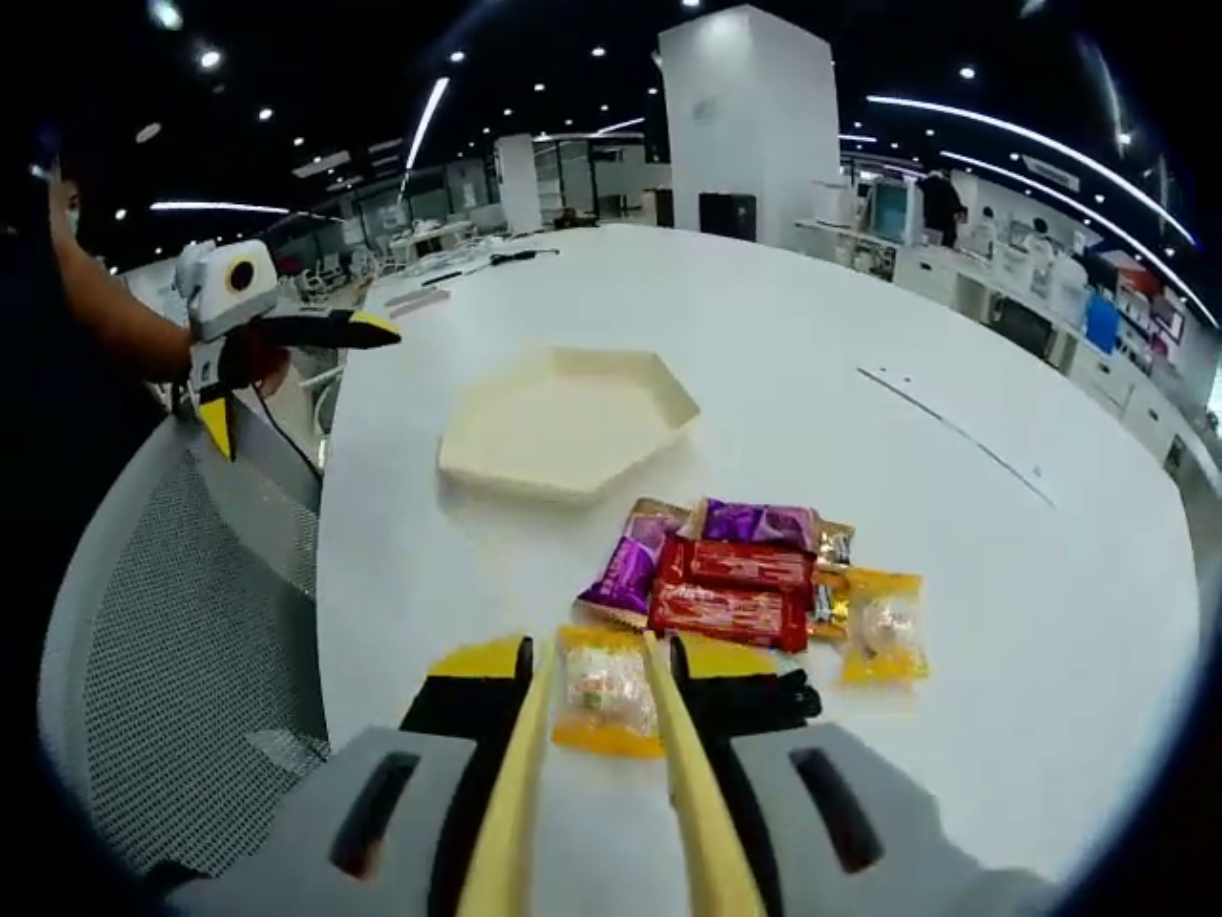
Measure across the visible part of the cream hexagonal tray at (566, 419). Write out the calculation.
Physical size ≈ 19.4 cm
Edges: (451, 418), (681, 429)
Size in pixels = √((681 − 451)² + (429 − 418)²) = 230 px
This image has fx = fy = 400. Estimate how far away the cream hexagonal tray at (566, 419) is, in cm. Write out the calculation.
Depth = focal length × physical size / size in pixels = 400 × 19.4 / 230 = 33.7 cm
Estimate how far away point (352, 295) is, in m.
4.540
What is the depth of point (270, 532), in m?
0.253
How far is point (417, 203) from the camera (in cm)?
475.6
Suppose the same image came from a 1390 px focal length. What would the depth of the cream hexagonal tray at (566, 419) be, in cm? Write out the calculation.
Depth = focal length × physical size / size in pixels = 1390 × 19.4 / 230 = 117.2 cm
